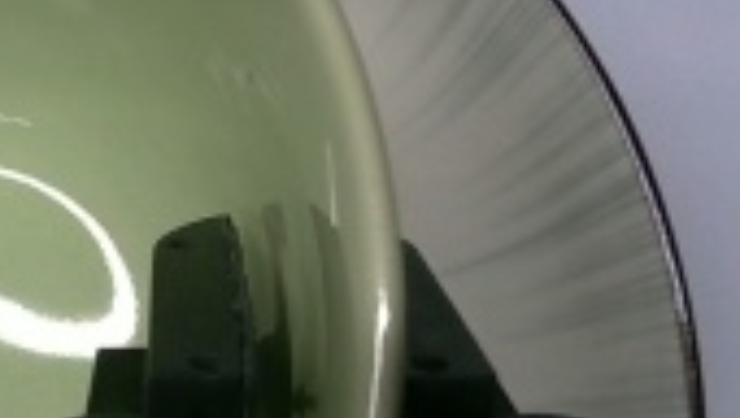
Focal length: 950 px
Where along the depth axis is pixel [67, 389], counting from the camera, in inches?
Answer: 4.5in from the camera.
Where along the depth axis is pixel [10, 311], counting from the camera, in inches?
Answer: 4.6in from the camera.
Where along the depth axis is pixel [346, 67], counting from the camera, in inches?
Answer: 2.5in from the camera.
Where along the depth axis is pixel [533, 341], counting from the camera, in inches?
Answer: 4.6in from the camera.
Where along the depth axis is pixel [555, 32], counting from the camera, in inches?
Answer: 4.4in from the camera.
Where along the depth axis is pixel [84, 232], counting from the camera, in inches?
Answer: 4.6in from the camera.
